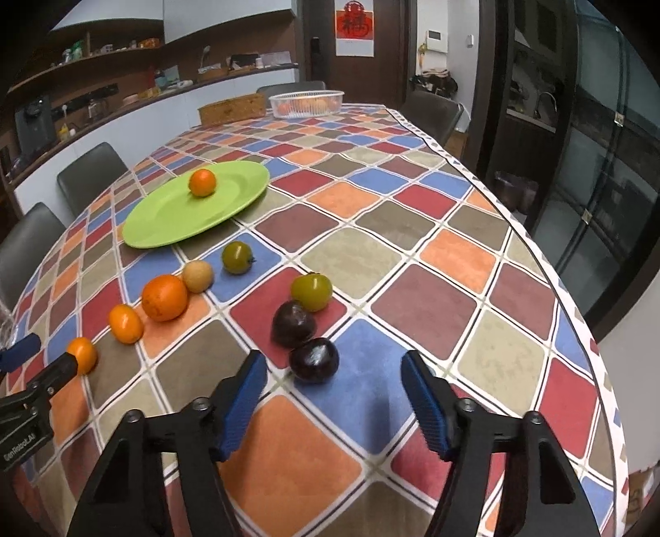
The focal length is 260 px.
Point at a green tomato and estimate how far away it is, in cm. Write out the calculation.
Position in the image: (312, 289)
Opposite edges: (297, 277), (328, 303)
Span in the image = √((328 − 297)² + (303 − 277)²) = 40 px
Physical span ≈ 2.8 cm
Depth = focal length × physical span ÷ span in the image = 260 × 2.8 ÷ 40 = 18.2 cm
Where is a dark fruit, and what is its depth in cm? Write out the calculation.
Position in the image: (314, 360)
Opposite edges: (293, 373), (337, 350)
Span in the image = √((337 − 293)² + (373 − 350)²) = 50 px
Physical span ≈ 2.8 cm
Depth = focal length × physical span ÷ span in the image = 260 × 2.8 ÷ 50 = 14.6 cm
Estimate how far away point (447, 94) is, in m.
1.418
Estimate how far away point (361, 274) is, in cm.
20.7
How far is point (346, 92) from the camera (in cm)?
182.4
